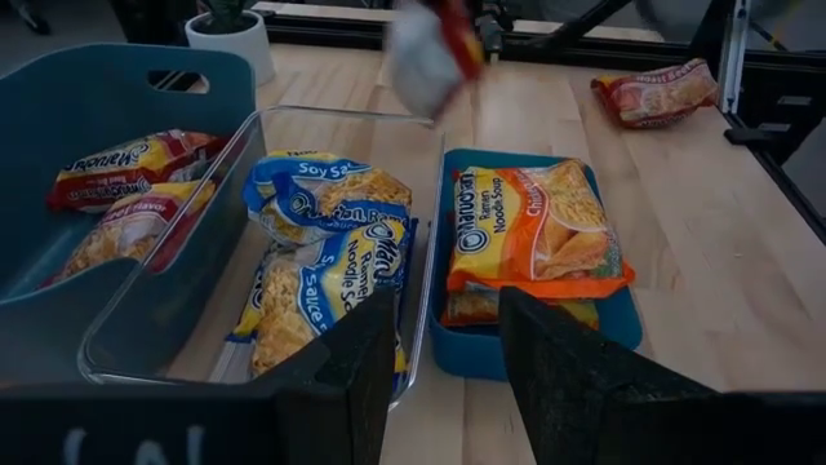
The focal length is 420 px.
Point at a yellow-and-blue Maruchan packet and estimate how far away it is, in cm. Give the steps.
Pixel: (316, 194)
Opposite edges: (244, 198), (411, 198)
Apparent size = 411 - 244 = 167 px
Physical size ~ 11.3 cm
Depth = focal length * physical size / apparent size = 420 * 11.3 / 167 = 28.4 cm
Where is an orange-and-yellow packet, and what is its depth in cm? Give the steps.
Pixel: (537, 246)
Opposite edges: (456, 229), (611, 229)
Apparent size = 611 - 456 = 155 px
Physical size ~ 10.3 cm
Depth = focal length * physical size / apparent size = 420 * 10.3 / 155 = 27.9 cm
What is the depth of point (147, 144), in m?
0.353
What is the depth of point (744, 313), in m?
0.340
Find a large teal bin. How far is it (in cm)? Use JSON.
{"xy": [84, 103], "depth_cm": 37.6}
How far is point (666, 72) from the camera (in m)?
0.551
